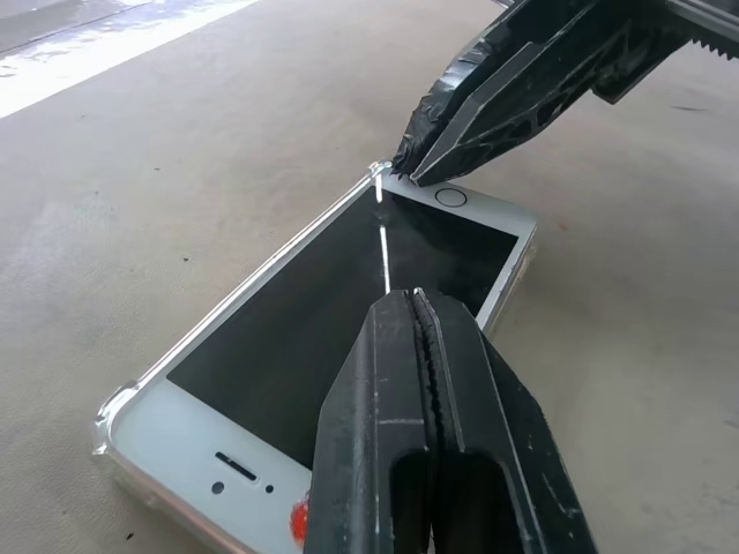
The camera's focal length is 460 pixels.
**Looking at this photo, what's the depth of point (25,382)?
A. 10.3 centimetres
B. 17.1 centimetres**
A. 10.3 centimetres

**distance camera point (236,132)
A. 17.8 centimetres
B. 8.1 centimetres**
A. 17.8 centimetres

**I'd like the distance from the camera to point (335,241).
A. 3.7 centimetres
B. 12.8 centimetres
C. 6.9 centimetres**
B. 12.8 centimetres

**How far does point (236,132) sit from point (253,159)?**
2.0 centimetres

